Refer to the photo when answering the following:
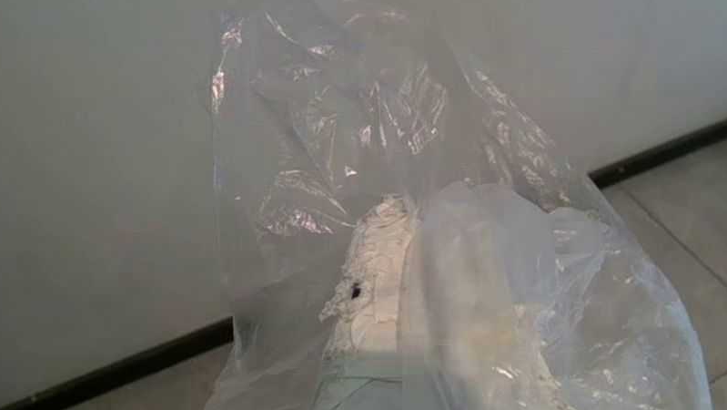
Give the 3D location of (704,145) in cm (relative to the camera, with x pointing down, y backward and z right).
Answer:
(-11.0, -109.9, 63.3)

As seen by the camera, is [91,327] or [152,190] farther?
[91,327]

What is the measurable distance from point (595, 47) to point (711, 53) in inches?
10.00

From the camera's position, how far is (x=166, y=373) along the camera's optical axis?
85.9 centimetres

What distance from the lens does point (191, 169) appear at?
0.678m

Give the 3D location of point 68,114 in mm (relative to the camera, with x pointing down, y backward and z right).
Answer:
(-86, -577, -284)

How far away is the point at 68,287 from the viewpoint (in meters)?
0.711

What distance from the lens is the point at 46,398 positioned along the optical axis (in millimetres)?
809

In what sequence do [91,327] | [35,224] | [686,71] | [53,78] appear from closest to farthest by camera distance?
[53,78] → [35,224] → [91,327] → [686,71]

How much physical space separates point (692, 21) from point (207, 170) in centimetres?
71.7

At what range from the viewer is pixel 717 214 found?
0.990m

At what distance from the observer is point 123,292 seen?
751 mm

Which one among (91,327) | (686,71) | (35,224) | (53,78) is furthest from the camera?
(686,71)

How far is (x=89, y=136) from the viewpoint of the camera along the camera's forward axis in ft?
1.971

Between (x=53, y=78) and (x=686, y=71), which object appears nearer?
(x=53, y=78)

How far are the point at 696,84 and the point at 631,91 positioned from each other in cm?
14.9

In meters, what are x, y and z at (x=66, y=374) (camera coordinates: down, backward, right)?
(0.234, -0.803, -0.412)

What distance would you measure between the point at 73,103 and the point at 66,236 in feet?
0.557

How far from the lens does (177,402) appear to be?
82.3 centimetres

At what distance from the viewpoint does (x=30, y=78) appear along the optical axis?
542 mm

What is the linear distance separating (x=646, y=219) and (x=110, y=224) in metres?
0.828

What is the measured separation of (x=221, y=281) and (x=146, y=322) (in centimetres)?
11.8
